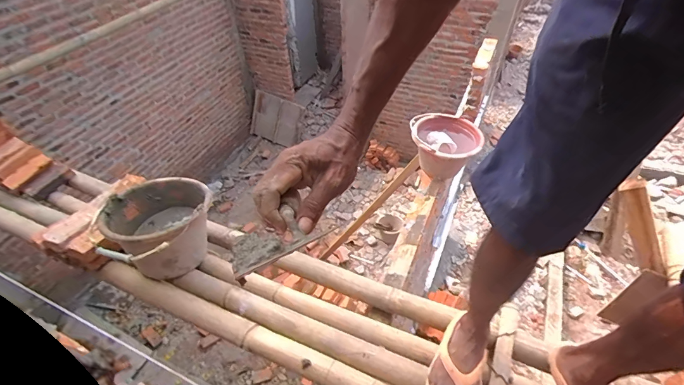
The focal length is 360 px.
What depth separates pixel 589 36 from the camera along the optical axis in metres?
0.367

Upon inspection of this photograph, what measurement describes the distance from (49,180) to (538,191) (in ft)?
5.026

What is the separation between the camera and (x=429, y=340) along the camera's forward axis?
0.841m

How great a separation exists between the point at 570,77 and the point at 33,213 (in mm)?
1572

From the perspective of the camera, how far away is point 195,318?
91.2cm

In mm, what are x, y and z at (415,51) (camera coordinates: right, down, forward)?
(80, -155, 389)

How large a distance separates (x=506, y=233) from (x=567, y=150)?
0.423 ft

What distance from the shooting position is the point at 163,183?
1.043 meters

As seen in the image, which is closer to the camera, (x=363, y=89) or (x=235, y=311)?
(x=363, y=89)

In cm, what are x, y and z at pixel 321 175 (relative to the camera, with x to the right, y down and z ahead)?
(-2.1, -1.8, 36.8)

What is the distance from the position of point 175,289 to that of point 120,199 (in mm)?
286

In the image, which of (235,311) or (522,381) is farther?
(235,311)

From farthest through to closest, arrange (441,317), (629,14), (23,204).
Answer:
(23,204) → (441,317) → (629,14)

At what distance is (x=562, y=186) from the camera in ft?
1.438

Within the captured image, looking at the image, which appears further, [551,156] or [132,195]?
[132,195]

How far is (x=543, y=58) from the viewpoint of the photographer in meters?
0.420

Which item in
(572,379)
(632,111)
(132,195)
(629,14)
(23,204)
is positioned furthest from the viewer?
(23,204)

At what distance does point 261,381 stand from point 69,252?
6.625 ft

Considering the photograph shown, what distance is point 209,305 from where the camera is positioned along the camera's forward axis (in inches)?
36.29

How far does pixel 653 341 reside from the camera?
524mm

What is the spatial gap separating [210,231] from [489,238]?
81.7 cm

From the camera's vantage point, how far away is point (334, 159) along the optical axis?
1.217 ft

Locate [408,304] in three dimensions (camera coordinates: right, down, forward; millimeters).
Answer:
(169, 285, 907)
